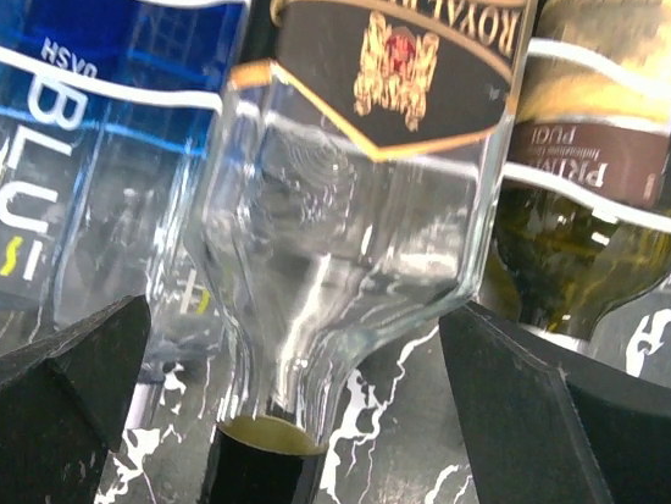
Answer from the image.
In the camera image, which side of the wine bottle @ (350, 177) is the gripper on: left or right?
left
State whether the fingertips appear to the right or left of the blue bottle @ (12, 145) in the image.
right
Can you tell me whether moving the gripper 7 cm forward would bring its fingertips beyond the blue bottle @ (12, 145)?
nope
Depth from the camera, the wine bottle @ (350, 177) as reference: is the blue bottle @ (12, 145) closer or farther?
farther
